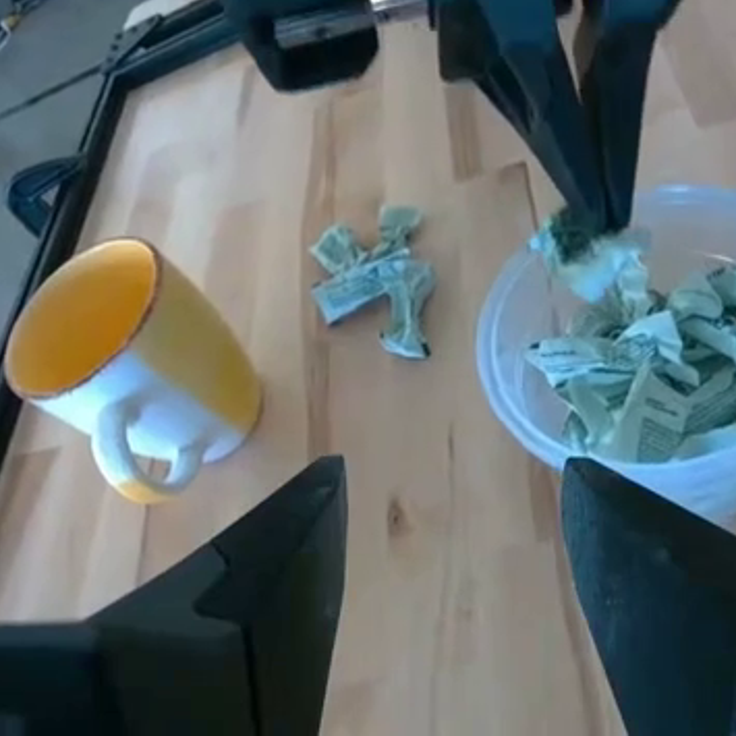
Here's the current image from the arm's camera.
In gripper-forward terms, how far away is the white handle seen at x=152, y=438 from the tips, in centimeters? 17.8 centimeters.
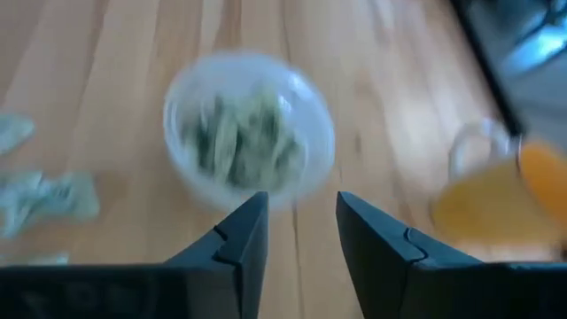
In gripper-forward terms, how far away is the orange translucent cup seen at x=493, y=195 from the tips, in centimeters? 11.6 centimeters.
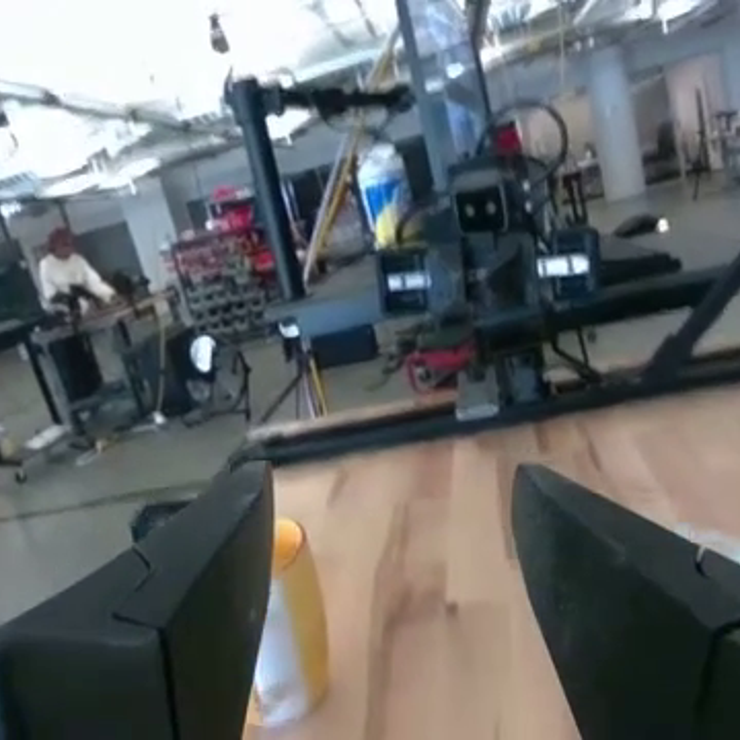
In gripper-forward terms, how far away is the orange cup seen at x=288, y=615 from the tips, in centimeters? 22.2 centimeters.
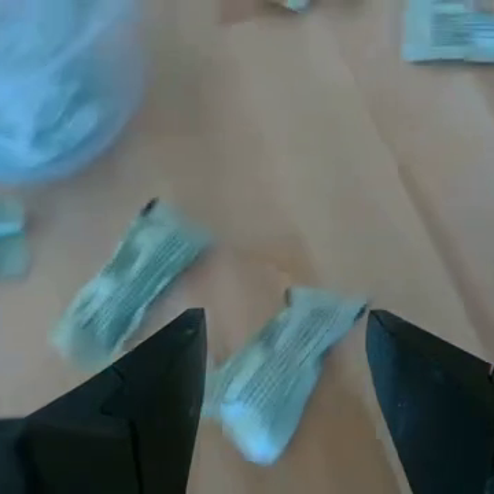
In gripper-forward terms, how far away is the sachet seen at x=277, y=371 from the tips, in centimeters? 1.8 centimeters.
